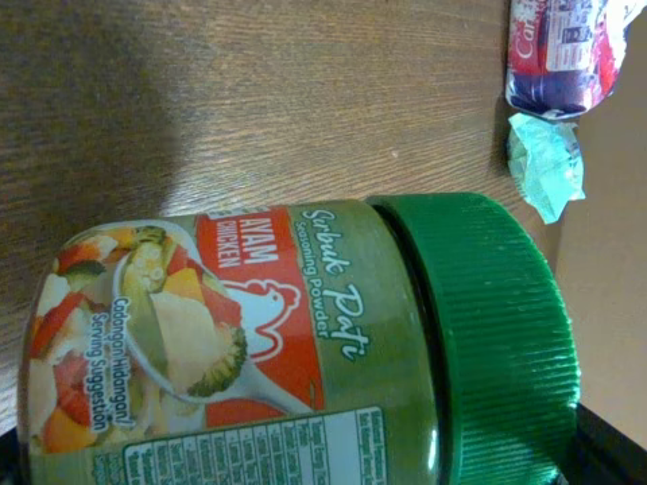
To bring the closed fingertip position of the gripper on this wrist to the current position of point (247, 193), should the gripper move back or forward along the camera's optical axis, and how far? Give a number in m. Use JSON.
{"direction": "forward", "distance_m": 0.057}

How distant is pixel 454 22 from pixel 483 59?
0.160 feet

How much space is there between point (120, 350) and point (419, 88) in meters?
0.20

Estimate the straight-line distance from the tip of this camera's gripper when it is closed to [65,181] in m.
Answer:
0.08

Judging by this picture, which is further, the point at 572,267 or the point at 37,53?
the point at 572,267

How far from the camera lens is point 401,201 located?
0.09m

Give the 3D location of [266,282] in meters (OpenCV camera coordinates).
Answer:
(-0.010, 0.007, 0.077)

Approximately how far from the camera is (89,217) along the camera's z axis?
112 millimetres

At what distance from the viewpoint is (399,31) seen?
0.671 feet

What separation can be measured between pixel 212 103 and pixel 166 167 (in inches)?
1.00

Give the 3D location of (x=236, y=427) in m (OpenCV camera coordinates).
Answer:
(-0.014, 0.029, 0.068)

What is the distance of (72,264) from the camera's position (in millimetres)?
77

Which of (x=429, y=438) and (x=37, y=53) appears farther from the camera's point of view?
(x=37, y=53)

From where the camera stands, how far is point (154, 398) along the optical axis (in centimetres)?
6.7

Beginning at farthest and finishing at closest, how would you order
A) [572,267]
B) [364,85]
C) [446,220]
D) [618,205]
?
[572,267], [618,205], [364,85], [446,220]

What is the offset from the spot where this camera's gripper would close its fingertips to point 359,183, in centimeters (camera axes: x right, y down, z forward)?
(2.0, -6.2, 10.7)

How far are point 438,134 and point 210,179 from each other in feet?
0.52

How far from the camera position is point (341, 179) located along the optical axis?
191 mm

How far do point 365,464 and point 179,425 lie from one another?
0.03 m

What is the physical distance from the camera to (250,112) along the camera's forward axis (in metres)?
0.15

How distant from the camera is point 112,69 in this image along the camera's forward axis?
10.9 cm

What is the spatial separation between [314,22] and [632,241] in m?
0.53

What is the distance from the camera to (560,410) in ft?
0.25

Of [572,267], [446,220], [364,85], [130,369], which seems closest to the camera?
[130,369]

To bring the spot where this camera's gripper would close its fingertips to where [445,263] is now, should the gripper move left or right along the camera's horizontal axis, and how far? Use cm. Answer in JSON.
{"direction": "right", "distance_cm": 2.6}

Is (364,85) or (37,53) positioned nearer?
(37,53)

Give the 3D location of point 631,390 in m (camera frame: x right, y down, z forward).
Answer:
(0.399, 0.191, 0.579)
